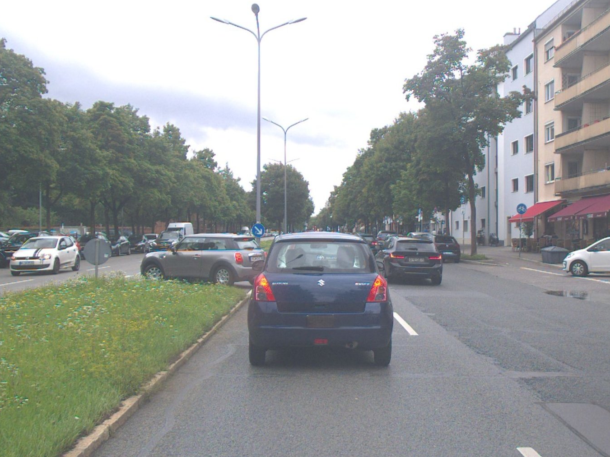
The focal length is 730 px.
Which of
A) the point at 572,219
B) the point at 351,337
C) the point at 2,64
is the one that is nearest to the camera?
the point at 351,337

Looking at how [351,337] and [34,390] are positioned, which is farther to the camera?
[351,337]

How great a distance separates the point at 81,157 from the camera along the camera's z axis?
46361 millimetres

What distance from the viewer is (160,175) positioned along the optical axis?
206ft

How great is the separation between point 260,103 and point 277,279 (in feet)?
81.5

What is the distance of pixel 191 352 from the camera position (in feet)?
29.2

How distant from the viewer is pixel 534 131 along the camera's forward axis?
176ft

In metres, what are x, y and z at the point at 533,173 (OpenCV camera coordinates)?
(17.15, -3.94, 54.00)

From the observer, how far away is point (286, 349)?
8.46 m

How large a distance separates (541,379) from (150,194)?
56.6 m

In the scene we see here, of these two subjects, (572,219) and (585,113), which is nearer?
(585,113)

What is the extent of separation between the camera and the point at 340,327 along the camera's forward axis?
8.00 meters

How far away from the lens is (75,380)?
648 cm

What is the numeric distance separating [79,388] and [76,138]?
42.8 meters

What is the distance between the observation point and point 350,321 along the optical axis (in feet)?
26.4

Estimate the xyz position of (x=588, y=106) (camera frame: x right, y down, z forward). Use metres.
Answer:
(17.05, -7.02, 43.17)

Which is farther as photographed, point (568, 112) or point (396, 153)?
point (396, 153)

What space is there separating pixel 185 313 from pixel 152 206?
64380mm

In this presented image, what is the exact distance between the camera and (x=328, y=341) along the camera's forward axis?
26.4 ft

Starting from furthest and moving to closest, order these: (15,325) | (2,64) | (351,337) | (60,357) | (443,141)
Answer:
(443,141) > (2,64) > (15,325) > (351,337) > (60,357)

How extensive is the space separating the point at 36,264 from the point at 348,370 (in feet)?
74.9

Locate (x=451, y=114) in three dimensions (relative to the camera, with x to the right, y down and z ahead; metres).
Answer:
(8.30, -6.14, 40.97)

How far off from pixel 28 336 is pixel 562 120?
44.7 metres
